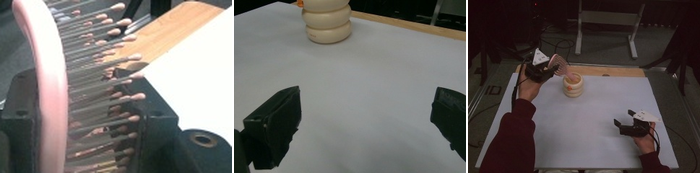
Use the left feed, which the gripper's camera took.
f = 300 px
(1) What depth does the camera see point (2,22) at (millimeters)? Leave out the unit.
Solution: 1847
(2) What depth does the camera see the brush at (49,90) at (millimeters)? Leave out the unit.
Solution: 75
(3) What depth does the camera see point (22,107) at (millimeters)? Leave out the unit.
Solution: 78
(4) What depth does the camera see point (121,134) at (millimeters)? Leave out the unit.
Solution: 88
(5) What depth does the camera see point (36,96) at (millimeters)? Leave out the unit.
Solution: 86
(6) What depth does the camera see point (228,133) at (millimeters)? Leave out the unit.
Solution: 399
